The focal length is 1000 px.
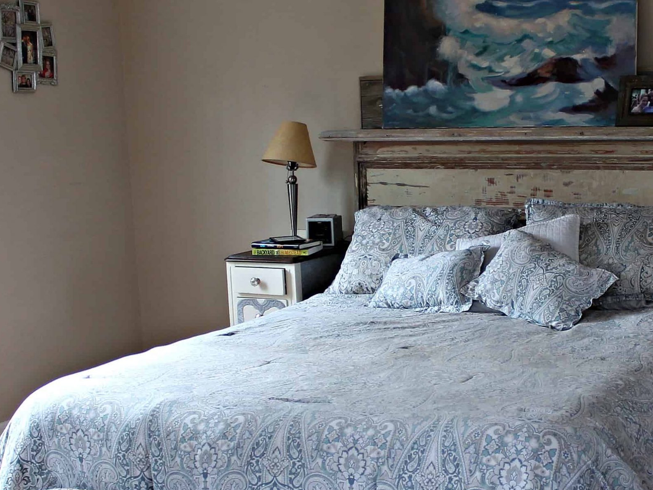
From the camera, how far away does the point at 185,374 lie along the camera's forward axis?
2.92 meters

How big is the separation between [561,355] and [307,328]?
0.93m

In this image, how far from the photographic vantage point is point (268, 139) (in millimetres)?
4821

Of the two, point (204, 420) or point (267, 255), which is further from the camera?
point (267, 255)

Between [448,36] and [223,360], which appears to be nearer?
[223,360]

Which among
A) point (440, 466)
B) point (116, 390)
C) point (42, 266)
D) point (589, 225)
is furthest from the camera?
point (42, 266)

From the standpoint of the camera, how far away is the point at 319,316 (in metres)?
3.69

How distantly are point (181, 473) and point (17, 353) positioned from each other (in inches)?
85.8

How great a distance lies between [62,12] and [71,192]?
2.73 feet

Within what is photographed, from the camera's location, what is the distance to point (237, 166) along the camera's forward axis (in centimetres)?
491

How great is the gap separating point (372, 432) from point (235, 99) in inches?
110

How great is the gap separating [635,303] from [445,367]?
111 centimetres

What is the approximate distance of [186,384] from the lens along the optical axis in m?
2.79

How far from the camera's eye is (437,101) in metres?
4.35

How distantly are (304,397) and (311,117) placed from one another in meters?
2.32

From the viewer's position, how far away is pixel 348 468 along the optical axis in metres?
2.37

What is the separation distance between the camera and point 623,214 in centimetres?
388

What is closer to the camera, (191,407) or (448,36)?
(191,407)

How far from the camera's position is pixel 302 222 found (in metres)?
4.80

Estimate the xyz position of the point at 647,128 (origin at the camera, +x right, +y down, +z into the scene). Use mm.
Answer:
(1253, -455, 3896)

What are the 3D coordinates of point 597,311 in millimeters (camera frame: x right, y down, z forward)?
(977, 239, 3589)

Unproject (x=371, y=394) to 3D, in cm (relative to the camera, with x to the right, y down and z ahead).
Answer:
(12, 39, 260)

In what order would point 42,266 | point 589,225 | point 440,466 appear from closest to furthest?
point 440,466 < point 589,225 < point 42,266
